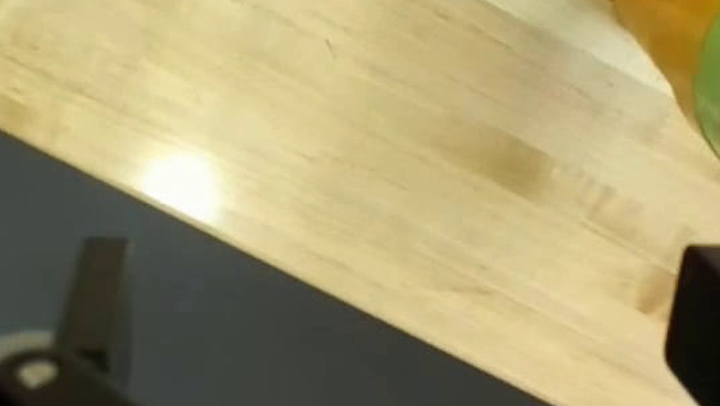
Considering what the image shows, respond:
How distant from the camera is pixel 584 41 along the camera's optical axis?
492mm

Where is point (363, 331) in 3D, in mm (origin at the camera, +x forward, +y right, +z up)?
(1683, 3, -215)

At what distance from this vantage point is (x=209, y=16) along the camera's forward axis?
0.483m

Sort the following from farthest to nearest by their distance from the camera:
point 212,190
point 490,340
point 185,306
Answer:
point 185,306, point 490,340, point 212,190

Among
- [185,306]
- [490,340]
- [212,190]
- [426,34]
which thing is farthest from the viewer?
[185,306]

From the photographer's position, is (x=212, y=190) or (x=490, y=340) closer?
(x=212, y=190)

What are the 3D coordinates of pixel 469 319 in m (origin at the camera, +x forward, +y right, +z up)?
(0.555, 0.058, -0.063)

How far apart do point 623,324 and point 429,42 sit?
190mm

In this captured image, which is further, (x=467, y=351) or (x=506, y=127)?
(x=467, y=351)

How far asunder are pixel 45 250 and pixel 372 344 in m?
0.574

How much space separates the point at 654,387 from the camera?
571 mm

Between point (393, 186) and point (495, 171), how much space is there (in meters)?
0.052

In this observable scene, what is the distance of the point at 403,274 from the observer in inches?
21.43

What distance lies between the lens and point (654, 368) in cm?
56.7

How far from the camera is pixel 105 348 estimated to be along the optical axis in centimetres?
12.1

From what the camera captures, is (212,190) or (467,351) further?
(467,351)

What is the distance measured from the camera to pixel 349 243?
0.537m

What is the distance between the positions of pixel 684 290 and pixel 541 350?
40.2 centimetres

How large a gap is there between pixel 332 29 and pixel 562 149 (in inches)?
5.17

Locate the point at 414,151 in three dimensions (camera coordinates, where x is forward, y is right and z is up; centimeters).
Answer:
(51.5, 2.7, 2.7)

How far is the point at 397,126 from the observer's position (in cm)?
51.0

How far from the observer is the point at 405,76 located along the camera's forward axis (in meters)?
0.499

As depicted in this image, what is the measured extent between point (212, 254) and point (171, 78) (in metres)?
1.143
